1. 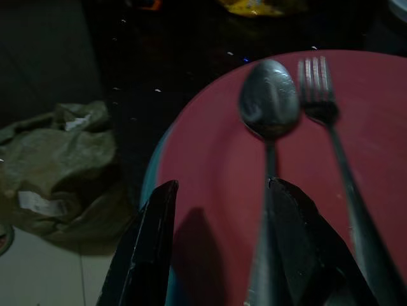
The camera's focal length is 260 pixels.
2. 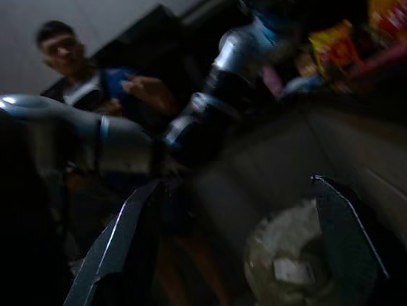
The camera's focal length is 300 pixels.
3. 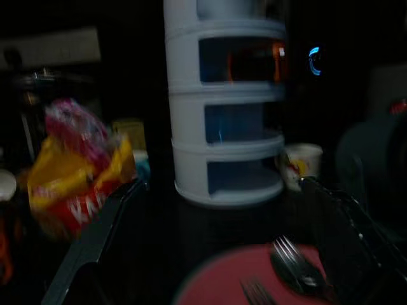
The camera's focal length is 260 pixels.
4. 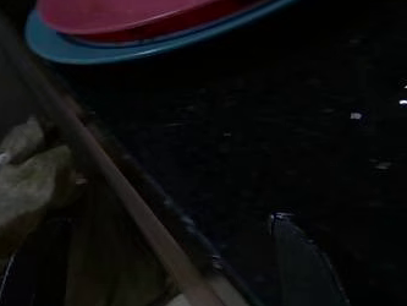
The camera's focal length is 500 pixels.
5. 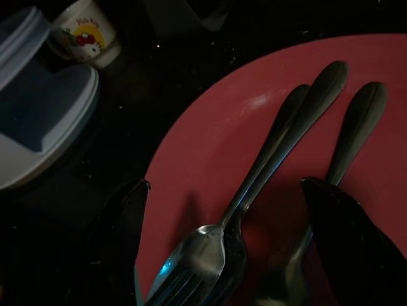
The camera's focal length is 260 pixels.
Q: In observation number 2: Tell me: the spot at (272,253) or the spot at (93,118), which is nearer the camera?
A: The spot at (93,118).
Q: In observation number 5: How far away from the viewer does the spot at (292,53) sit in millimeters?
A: 178 mm.
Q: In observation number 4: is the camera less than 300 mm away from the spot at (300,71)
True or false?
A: True.
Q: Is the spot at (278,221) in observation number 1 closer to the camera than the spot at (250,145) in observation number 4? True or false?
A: True.
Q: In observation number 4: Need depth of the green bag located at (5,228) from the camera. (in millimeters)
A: 820 mm.
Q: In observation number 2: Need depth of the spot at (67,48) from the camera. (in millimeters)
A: 1038 mm.
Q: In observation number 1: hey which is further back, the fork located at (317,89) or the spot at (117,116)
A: The spot at (117,116).
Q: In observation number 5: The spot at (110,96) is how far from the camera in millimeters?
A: 335 mm.
